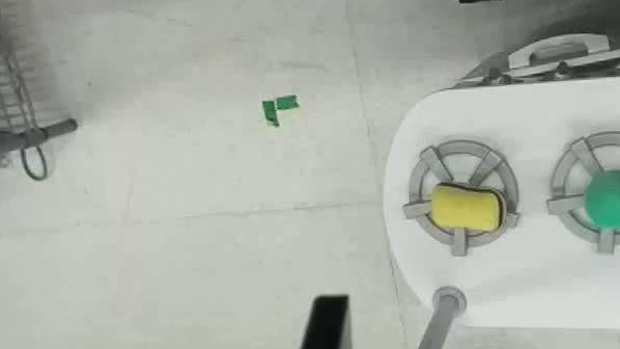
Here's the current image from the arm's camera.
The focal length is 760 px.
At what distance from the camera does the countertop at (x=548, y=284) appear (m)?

0.897 meters

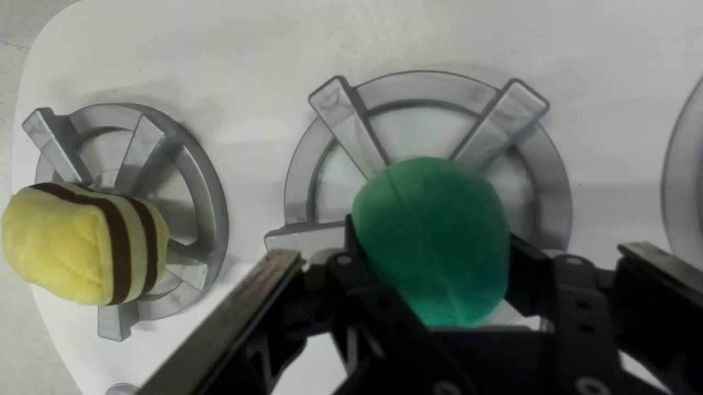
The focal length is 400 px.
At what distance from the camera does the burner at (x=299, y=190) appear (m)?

0.220 meters

